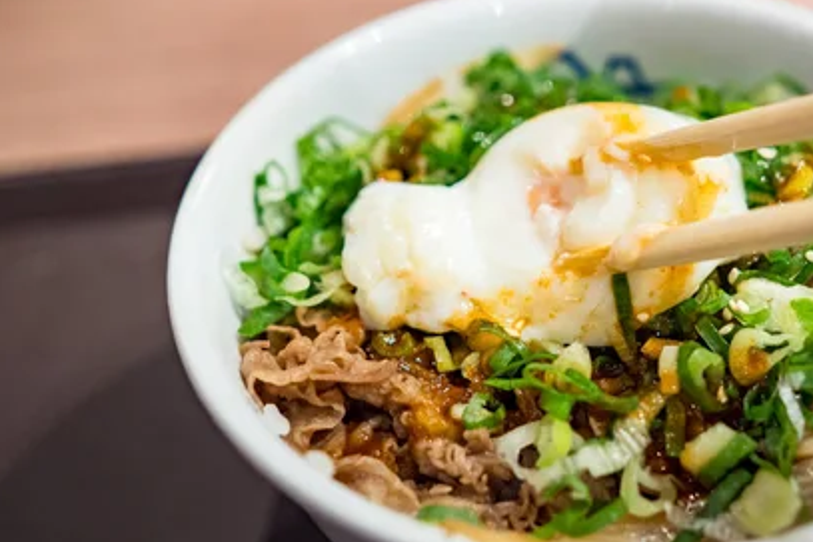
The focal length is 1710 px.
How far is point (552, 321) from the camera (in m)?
0.28
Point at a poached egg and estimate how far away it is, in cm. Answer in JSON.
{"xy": [536, 229], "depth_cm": 28.7}
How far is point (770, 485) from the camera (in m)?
0.26
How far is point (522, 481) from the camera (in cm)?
27.0
